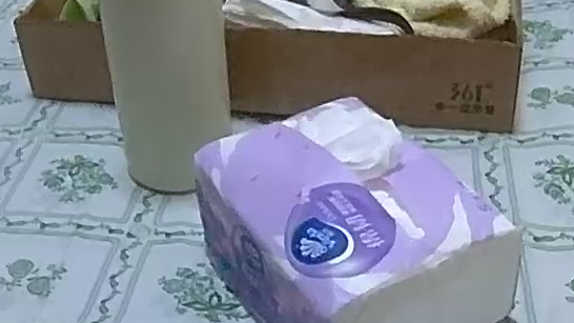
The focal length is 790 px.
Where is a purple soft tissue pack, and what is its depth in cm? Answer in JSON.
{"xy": [347, 239], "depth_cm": 31.5}
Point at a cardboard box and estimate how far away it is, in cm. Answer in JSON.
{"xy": [423, 82], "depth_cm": 47.5}
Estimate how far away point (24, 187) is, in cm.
46.5
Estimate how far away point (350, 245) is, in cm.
31.2
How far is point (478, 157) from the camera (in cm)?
46.6
